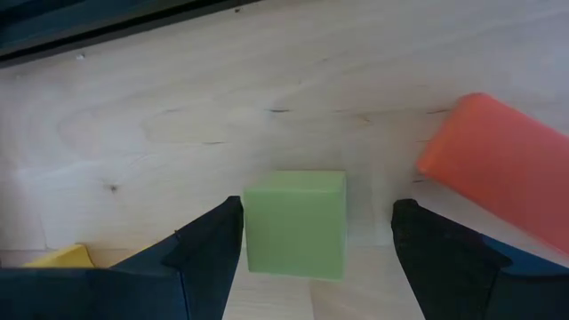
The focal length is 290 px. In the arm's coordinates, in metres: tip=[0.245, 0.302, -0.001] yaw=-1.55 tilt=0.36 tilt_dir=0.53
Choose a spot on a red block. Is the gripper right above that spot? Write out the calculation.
Red block: at (496, 155)
Where the gripper would land: (313, 212)
Offset right in the picture ~ 0.056 m
Offset up in the picture ~ 0.022 m
Picture right, in the arm's axes = (cos(yaw), sin(yaw)) = (cos(-1.55), sin(-1.55)) = (0.021, -1.000)
Picture up, in the arm's axes = (-sin(yaw), cos(yaw)) = (1.000, 0.021)
Move = offset right * picture right + offset up * picture up = 0.056 * (0.021, -1.000) + 0.022 * (1.000, 0.021) = (0.023, -0.056) m
Goal = tip + move = (0.245, 0.302) + (0.023, -0.056) = (0.268, 0.246) m
Length of the move = sqrt(0.023**2 + (-0.056)**2) = 0.061 m
Lined up (within 0.02 m)? 0.061 >= 0.02, so no
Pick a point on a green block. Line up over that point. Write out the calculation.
Green block: at (295, 201)
Where the gripper would land: (313, 212)
Offset right in the picture ~ -0.004 m
Offset up in the picture ~ 0.008 m
Picture right, in the arm's axes = (cos(yaw), sin(yaw)) = (cos(-1.55), sin(-1.55)) = (0.021, -1.000)
Picture up, in the arm's axes = (-sin(yaw), cos(yaw)) = (1.000, 0.021)
Move = offset right * picture right + offset up * picture up = -0.004 * (0.021, -1.000) + 0.008 * (1.000, 0.021) = (0.008, 0.004) m
Goal = tip + move = (0.245, 0.302) + (0.008, 0.004) = (0.253, 0.306) m
Length of the move = sqrt(0.008**2 + 0.004**2) = 0.009 m
Lined up to begin with (within 0.02 m)? 0.009 < 0.02, so yes
